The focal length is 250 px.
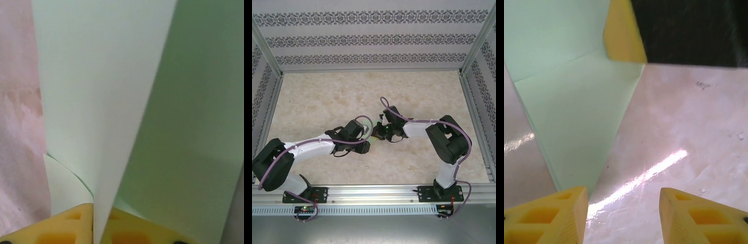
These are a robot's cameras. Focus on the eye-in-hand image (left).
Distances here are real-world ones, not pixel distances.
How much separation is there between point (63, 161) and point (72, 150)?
1.3 centimetres

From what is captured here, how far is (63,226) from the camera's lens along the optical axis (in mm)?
70

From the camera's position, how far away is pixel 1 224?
0.242 m

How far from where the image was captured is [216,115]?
0.070m

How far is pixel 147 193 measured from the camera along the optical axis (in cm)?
9.4

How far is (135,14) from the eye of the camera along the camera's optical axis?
0.077 metres

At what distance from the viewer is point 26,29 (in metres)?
0.118

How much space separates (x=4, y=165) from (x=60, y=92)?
11.1 centimetres

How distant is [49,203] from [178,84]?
4.72 inches

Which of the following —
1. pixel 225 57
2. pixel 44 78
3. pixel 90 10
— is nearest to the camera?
pixel 225 57

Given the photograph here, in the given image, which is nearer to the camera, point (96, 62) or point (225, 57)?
point (225, 57)

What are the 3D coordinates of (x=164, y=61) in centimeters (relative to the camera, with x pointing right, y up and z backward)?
(1.2, 1.8, -7.5)

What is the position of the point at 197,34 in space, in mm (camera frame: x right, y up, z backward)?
(20, 23, -67)

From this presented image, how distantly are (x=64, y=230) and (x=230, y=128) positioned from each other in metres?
0.054

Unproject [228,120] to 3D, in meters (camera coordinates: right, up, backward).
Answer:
(0.028, 0.000, -0.069)

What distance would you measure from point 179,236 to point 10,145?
141 millimetres

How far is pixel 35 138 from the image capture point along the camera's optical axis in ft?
0.464

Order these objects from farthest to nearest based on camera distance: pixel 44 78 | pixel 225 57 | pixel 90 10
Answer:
pixel 44 78, pixel 90 10, pixel 225 57

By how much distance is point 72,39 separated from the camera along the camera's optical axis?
0.319 feet

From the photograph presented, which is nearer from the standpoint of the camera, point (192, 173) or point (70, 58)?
point (192, 173)

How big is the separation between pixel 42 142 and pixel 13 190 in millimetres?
81

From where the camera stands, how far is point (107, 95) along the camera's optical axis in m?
0.094
